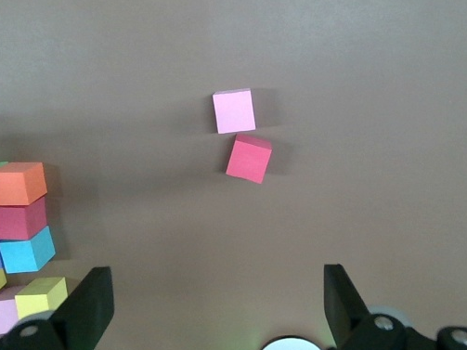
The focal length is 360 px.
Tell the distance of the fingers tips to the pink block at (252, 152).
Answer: About 413 mm
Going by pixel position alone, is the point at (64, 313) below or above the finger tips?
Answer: Below
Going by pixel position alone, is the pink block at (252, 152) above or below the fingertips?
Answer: Above
